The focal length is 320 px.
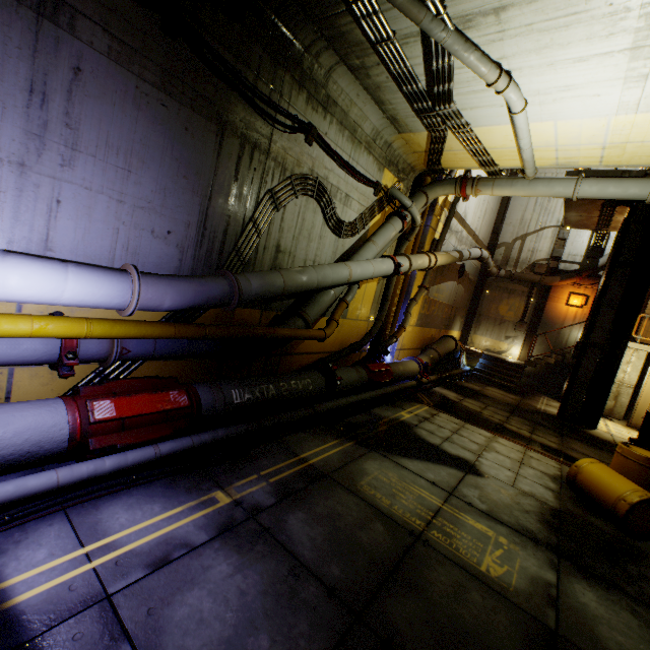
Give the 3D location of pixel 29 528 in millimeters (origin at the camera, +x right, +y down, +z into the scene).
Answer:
(-2743, 1893, 3021)

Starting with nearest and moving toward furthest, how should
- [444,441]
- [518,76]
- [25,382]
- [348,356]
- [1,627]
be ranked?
[1,627] < [25,382] < [518,76] < [444,441] < [348,356]

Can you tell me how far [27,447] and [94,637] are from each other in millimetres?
2017

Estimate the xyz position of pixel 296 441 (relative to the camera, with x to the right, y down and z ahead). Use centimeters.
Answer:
(-52, 208, 582)

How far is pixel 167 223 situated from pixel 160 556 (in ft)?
14.3

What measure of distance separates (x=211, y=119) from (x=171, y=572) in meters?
5.98

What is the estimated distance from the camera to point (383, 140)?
28.8 ft

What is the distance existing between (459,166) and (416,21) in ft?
18.2

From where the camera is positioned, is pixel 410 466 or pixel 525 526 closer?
pixel 525 526

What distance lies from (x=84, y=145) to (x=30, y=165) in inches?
25.2

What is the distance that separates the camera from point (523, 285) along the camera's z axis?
62.6 ft

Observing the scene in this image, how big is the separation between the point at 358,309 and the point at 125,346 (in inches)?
275

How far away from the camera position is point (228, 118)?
5391 millimetres

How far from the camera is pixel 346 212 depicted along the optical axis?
850 centimetres

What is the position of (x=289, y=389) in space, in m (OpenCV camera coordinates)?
(-0.71, 1.31, 6.61)

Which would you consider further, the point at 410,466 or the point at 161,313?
the point at 410,466

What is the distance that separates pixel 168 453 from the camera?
4230mm

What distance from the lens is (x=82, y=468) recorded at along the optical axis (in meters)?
3.51

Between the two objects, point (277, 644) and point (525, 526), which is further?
point (525, 526)

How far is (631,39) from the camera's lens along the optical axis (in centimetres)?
454

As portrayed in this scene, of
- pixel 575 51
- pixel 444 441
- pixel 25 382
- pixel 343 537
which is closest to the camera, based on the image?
pixel 343 537

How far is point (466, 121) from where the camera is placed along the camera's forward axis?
23.8 feet

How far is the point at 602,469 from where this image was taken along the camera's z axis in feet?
19.7
